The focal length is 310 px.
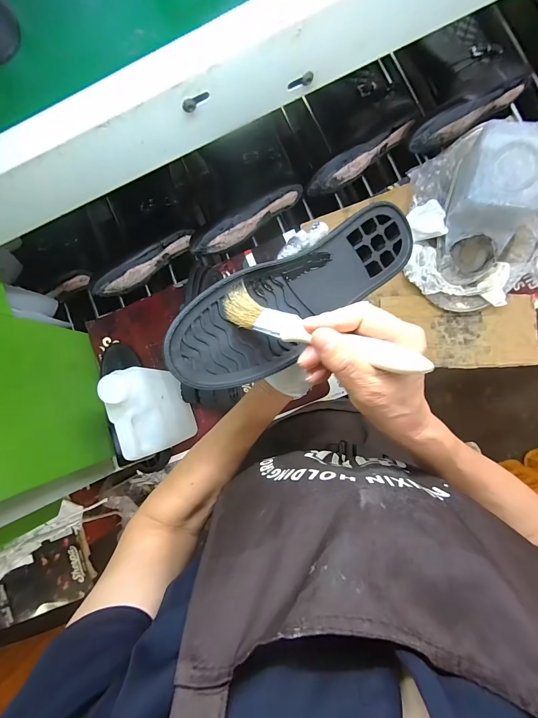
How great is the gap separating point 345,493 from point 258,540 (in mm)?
65

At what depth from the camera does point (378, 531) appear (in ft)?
0.594

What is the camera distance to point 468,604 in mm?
161

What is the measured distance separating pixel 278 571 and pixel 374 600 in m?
0.053

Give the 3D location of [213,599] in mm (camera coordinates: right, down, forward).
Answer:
(-31, 135, 176)

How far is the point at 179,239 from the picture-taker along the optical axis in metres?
0.630

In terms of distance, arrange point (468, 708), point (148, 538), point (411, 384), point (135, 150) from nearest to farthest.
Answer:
point (468, 708)
point (411, 384)
point (148, 538)
point (135, 150)

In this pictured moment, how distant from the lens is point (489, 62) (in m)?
0.589

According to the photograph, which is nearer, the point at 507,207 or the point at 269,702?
the point at 269,702

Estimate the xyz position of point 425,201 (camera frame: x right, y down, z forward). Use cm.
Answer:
(27.9, -28.0, 55.7)

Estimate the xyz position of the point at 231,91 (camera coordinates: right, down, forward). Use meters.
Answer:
(-0.039, -0.276, 0.324)

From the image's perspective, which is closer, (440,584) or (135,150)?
(440,584)

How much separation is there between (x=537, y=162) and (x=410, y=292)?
9.06 inches

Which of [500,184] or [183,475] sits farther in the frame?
[500,184]

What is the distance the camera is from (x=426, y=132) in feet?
1.879

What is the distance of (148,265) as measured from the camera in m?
0.640

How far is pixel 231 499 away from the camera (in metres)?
0.263

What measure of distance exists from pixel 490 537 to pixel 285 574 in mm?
140

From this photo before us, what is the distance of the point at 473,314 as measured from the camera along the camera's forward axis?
1.795ft

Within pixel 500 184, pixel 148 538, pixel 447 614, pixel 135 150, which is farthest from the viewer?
pixel 500 184

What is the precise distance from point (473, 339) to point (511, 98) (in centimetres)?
48.6

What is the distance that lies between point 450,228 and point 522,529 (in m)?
0.447

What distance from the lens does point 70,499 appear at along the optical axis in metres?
1.002
